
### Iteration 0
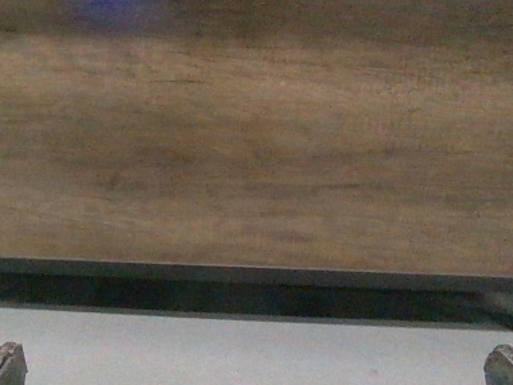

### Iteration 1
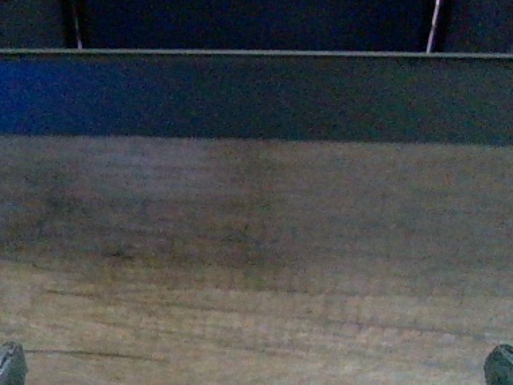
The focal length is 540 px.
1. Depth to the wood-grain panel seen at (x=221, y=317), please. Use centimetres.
It's about 22.2 cm away.
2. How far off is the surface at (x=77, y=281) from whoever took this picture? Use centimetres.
Roughly 21.6 cm.
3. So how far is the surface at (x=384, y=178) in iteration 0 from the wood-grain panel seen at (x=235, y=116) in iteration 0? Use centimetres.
Looks like 22.4 cm.
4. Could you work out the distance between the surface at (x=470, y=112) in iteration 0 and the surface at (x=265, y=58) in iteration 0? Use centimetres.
~27.3 cm
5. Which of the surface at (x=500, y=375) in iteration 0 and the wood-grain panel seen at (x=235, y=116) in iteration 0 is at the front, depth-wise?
Going with the surface at (x=500, y=375) in iteration 0.
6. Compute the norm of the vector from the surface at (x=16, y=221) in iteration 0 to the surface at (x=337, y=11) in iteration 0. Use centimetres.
Estimated: 54.1 cm.
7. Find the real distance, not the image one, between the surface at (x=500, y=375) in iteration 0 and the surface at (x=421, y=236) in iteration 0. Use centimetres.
About 73.3 cm, straight-line.
